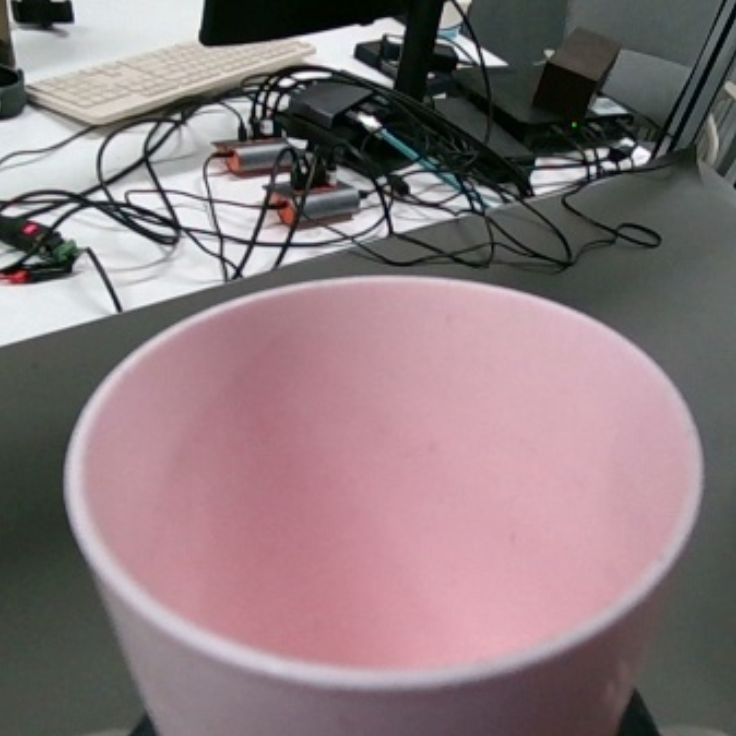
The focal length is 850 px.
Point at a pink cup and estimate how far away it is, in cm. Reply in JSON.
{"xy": [383, 514], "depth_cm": 14.2}
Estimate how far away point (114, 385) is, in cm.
9.7
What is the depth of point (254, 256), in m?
0.87
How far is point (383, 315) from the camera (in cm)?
12.5
